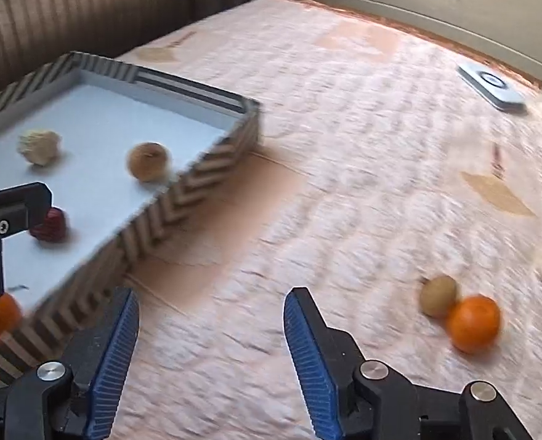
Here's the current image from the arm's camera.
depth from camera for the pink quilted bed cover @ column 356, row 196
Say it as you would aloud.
twenty-six centimetres
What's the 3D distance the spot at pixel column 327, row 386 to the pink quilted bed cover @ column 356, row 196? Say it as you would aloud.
nineteen centimetres
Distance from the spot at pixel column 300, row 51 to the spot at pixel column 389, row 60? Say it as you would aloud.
eleven centimetres
